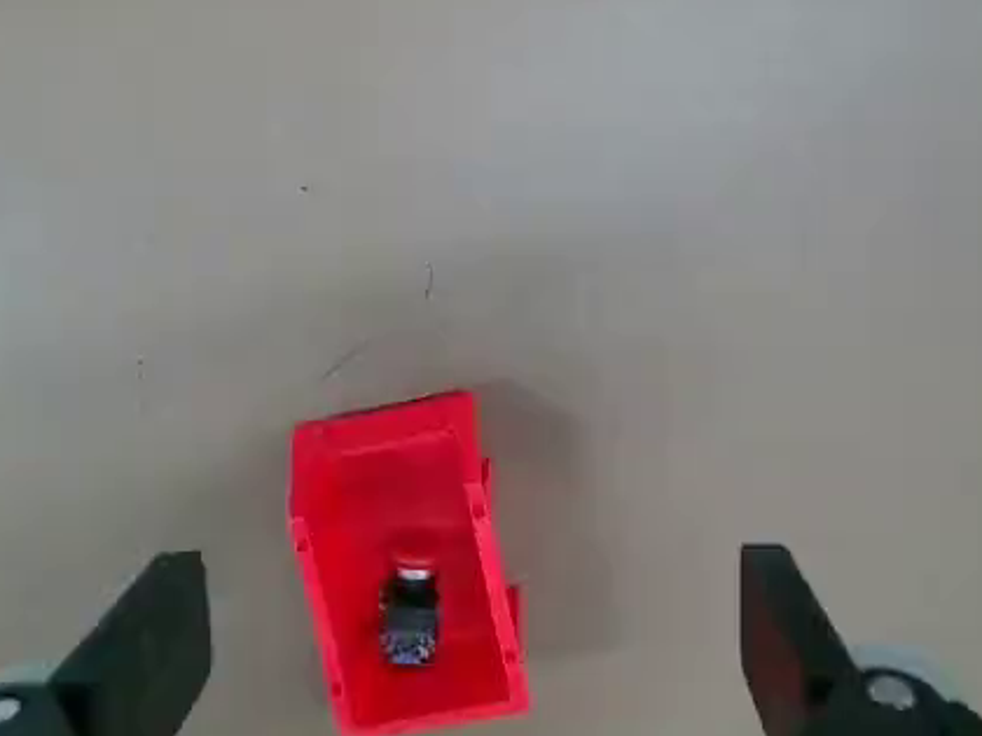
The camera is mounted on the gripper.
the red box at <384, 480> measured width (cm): 11.2
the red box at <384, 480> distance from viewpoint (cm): 57.6
